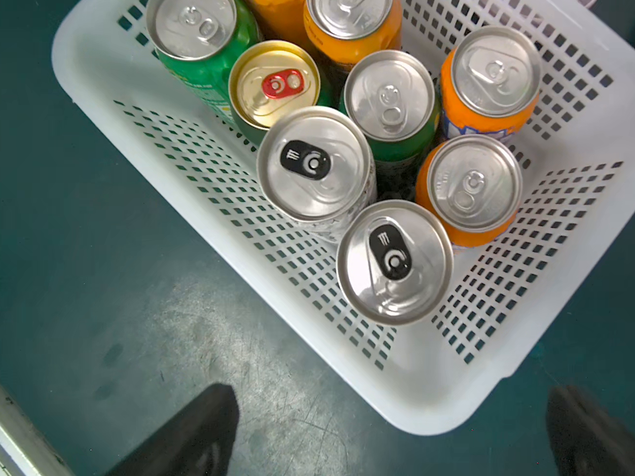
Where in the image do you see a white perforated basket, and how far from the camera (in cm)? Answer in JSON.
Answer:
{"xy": [74, 70], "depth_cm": 24.6}

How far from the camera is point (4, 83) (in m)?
0.397

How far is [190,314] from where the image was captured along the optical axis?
0.335 m

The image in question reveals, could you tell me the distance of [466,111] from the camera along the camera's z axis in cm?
18.3

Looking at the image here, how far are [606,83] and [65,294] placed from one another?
0.486 metres

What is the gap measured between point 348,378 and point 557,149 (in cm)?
25.0

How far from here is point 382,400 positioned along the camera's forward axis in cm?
18.8

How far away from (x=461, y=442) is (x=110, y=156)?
1.360ft

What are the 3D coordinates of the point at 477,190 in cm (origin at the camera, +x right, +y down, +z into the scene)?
(9.2, -2.5, 17.3)

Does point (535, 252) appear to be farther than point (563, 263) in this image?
Yes

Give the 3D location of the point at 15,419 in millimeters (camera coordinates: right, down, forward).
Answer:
(-256, 146, 356)

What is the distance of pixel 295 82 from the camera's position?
0.203m

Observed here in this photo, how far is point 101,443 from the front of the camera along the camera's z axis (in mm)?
340

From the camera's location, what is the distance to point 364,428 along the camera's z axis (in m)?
0.293

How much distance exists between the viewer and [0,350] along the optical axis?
367 mm

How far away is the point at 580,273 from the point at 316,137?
6.73 inches

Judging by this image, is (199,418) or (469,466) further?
(469,466)

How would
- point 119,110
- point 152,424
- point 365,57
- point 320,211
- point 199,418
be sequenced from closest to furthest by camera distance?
point 199,418 → point 320,211 → point 365,57 → point 119,110 → point 152,424
